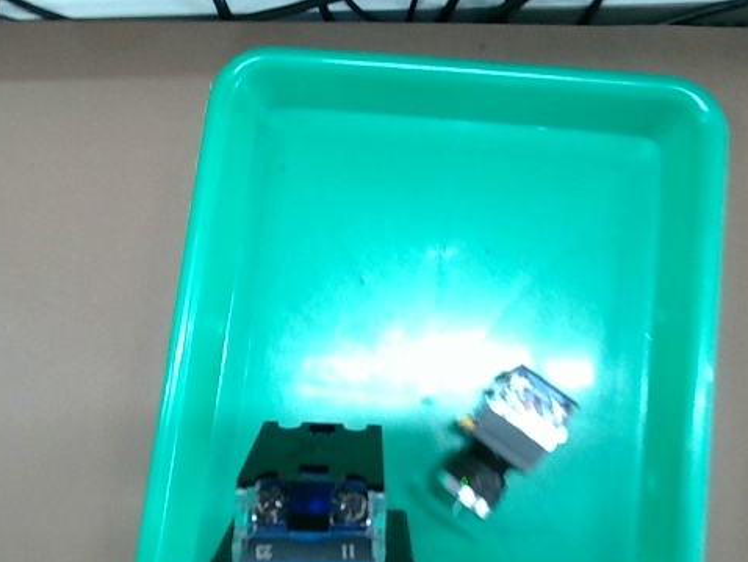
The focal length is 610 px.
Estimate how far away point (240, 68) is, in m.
0.305
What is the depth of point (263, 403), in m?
0.308
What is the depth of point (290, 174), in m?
0.323
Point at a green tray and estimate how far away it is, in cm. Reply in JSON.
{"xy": [417, 227], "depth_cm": 31.4}
